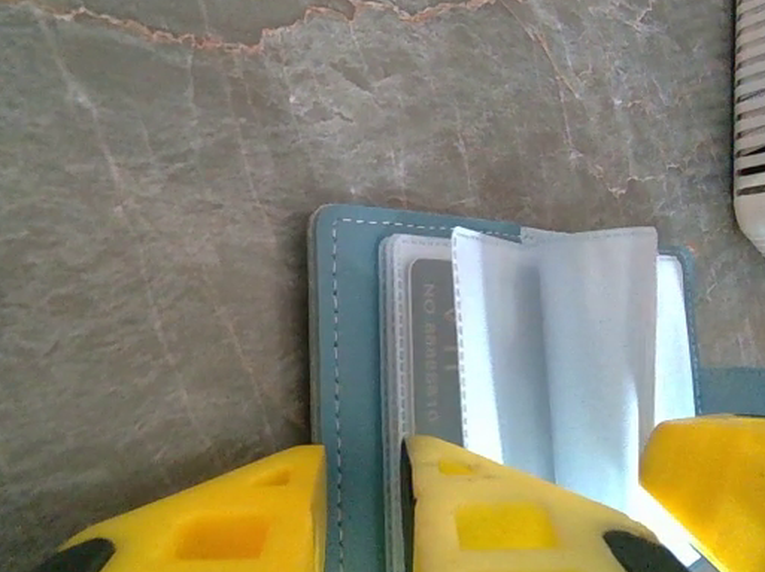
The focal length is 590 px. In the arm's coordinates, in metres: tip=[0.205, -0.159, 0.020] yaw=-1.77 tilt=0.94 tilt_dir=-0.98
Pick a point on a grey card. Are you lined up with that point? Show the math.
Grey card: pixel (434, 355)
Going straight down, the gripper lands at: (350, 465)
Gap right in the image ≈ 0.019 m
Gap up in the image ≈ 0.018 m
Image right, in the arm's axes = (cos(yaw), sin(yaw)) = (cos(-1.77), sin(-1.77)) = (-0.198, -0.980)
Image up, in the arm's axes = (-sin(yaw), cos(yaw)) = (0.980, -0.198)
Move = gap right × image right + gap up × image up = 0.019 × (-0.198, -0.980) + 0.018 × (0.980, -0.198) = (0.014, -0.022) m
Target = tip + move = (0.205, -0.159) + (0.014, -0.022) = (0.219, -0.181) m
Length of the move = √(0.014² + (-0.022)²) = 0.026 m
Lined up (within 0.02 m)? 0.026 ≥ 0.02, so no
